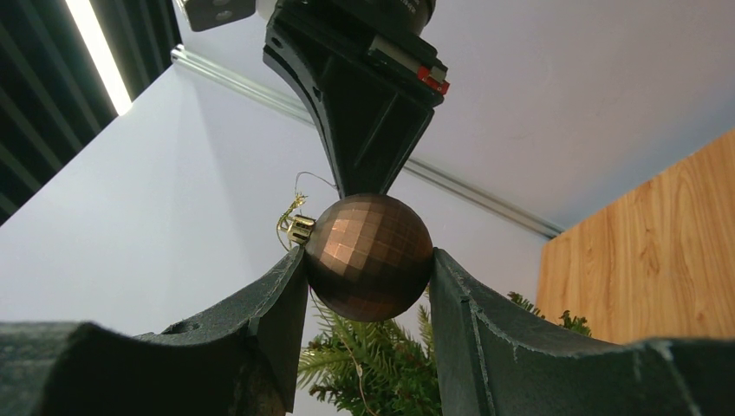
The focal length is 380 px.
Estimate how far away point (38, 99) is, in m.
1.833
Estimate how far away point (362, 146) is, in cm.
21.4
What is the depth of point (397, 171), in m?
0.222
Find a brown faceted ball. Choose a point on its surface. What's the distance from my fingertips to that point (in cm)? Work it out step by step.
Where the fingertips would meet: pixel (370, 255), depth ≈ 14.9 cm
Brown faceted ball: pixel (368, 246), depth ≈ 12.0 cm
Forward = object depth − fingertip depth = 12.0 − 14.9 = -2.9 cm
Right of the fingertips ≈ 0.0 cm
Down from the fingertips ≈ -0.6 cm
Total distance = √(forward² + right² + down²) = √((-2.9)² + 0.0² + (-0.6)²) = 3.0 cm
